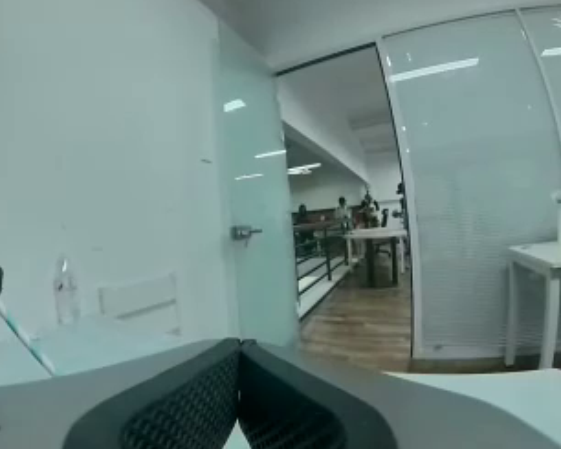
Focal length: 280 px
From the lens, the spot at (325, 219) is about 3.6m away.
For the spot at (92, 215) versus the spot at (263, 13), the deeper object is the spot at (263, 13).
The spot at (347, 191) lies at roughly 3.4m from the camera.
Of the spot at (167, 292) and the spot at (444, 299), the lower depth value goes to the spot at (167, 292).
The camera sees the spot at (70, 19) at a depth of 0.7m.
